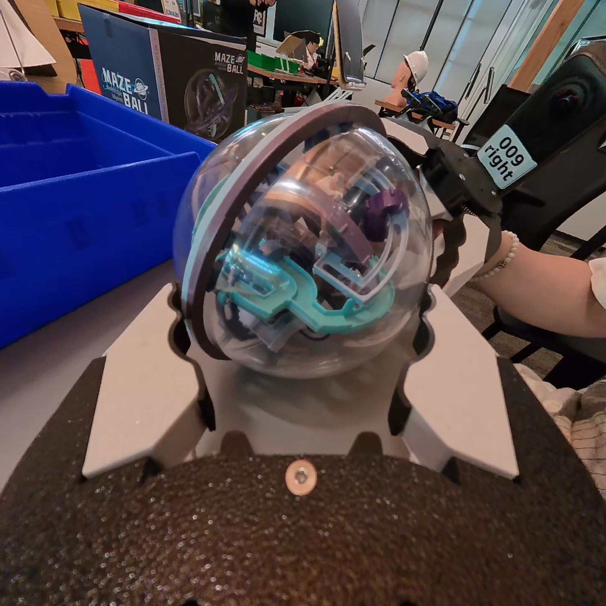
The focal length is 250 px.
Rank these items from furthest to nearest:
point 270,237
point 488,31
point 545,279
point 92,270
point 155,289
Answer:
point 488,31, point 545,279, point 155,289, point 92,270, point 270,237

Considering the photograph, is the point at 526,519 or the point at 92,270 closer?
the point at 526,519

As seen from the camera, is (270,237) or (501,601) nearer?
(501,601)

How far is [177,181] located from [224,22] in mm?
4073

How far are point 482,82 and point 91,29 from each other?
521.5 cm

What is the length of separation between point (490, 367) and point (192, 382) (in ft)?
0.297

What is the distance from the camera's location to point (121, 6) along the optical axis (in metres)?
1.352

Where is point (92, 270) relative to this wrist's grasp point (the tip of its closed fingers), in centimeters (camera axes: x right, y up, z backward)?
(-16.4, 1.1, -4.5)

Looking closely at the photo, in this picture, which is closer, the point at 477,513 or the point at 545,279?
the point at 477,513

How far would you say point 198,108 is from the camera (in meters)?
0.407

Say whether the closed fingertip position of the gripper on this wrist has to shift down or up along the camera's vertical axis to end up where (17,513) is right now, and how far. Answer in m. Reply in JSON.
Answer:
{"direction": "down", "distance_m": 0.054}

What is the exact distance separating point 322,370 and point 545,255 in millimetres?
353

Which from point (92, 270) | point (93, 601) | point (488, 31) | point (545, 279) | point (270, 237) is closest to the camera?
point (93, 601)

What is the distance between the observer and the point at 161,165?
0.652 feet

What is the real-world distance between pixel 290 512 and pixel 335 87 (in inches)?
205.04

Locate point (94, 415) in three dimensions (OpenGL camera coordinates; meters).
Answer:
(-0.053, -0.029, -0.065)

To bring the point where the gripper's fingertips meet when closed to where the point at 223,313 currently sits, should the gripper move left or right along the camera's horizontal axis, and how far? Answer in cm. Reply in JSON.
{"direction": "left", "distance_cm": 3.6}

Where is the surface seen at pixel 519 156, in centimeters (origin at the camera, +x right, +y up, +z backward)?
(16.6, 11.2, -19.5)

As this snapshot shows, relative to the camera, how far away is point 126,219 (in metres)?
0.199

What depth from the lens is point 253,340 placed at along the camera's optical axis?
11.9 cm

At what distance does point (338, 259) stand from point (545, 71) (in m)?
6.525

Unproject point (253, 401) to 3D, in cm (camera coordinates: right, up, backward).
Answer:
(-3.6, -7.1, -18.4)

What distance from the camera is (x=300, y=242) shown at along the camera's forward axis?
0.351 feet

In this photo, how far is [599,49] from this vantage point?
14.5 centimetres

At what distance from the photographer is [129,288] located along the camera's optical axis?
23.2cm

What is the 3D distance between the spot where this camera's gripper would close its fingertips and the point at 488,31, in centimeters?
800.9

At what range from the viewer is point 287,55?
306.9 centimetres
